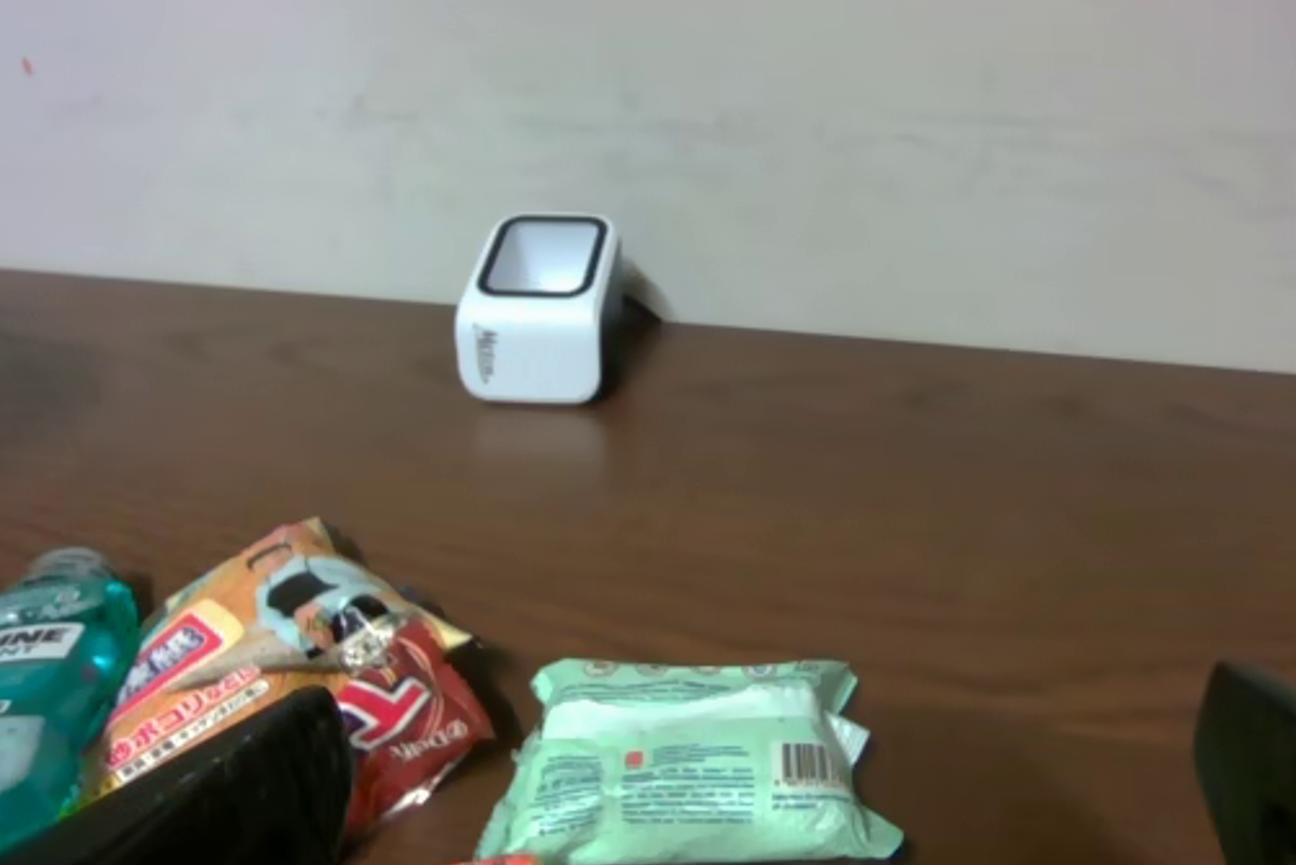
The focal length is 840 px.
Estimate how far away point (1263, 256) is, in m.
0.52
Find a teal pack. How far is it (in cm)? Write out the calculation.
Position in the image: (685, 763)
Edge pixels: (690, 667), (690, 861)
Apparent size = 861 − 667 = 194 px
True size ≈ 6.2 cm
Depth = focal length × true size / apparent size = 840 × 6.2 / 194 = 26.8 cm
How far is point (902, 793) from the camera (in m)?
0.28
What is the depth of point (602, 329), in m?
0.49
